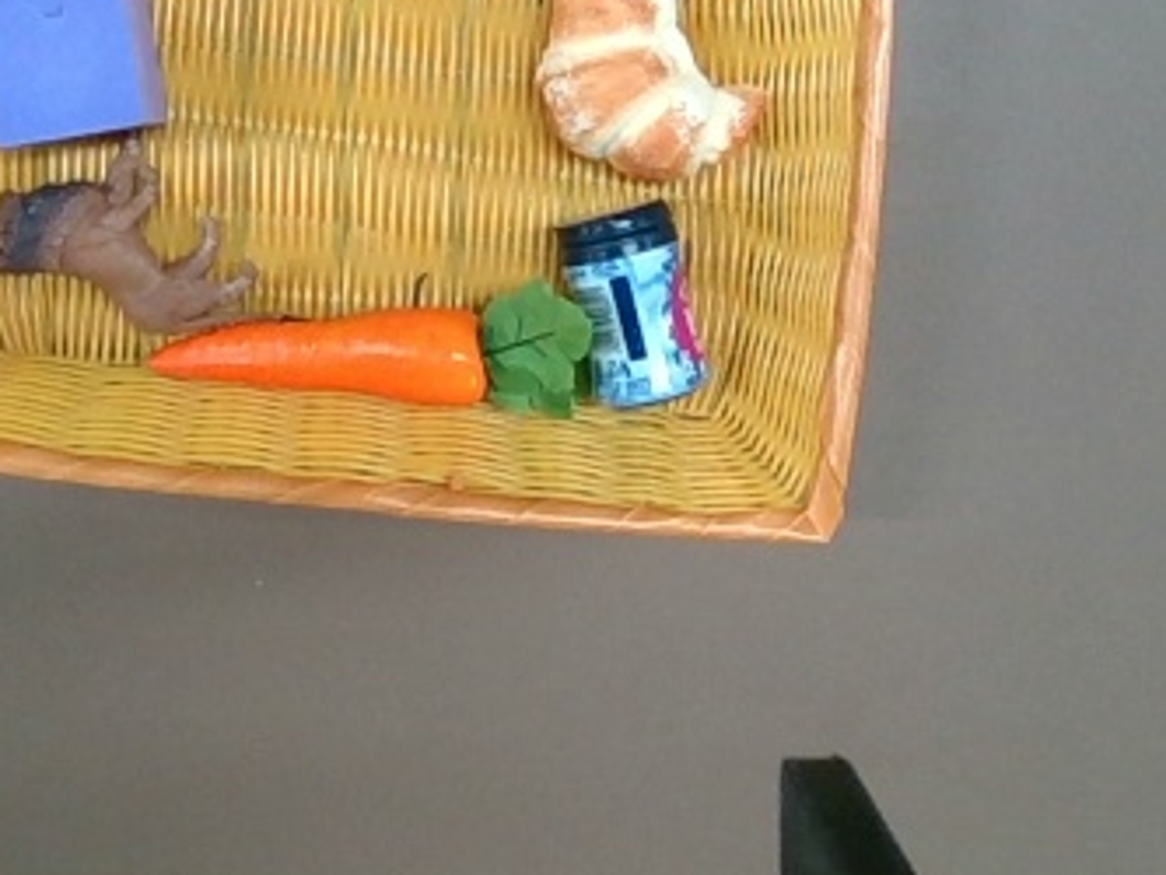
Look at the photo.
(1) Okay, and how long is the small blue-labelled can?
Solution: ~77 millimetres.
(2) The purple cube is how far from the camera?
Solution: ~500 millimetres.
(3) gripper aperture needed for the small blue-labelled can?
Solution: ~39 millimetres.
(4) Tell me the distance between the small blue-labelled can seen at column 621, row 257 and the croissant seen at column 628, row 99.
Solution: ~62 millimetres.
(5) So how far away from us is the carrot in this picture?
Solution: ~551 millimetres.
